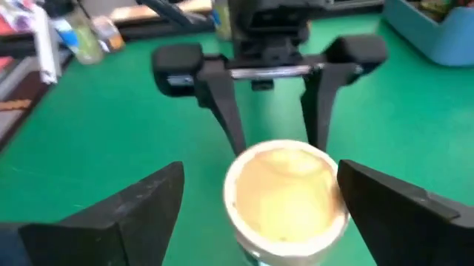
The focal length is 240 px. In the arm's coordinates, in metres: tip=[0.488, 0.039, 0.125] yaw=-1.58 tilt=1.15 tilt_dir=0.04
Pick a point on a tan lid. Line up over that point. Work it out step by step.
Tan lid: pixel (285, 191)
Spot straight below the gripper: (261, 200)
Gap right in the picture ≈ 0.014 m
Gap up in the picture ≈ 0.004 m
Picture right, in the arm's axes = (cos(yaw), sin(yaw)) = (cos(-1.58), sin(-1.58)) = (-0.009, -1.000)
Picture up, in the arm's axes = (-sin(yaw), cos(yaw)) = (1.000, -0.009)
Move = gap right · picture right + gap up · picture up = 0.014 · (-0.009, -1.000) + 0.004 · (1.000, -0.009) = (0.004, -0.014) m
Goal = tip + move = (0.488, 0.039) + (0.004, -0.014) = (0.492, 0.025) m
Length of the move = √(0.004² + (-0.014)²) = 0.015 m
Lined up already (within 0.02 m)? 0.015 < 0.02, so yes
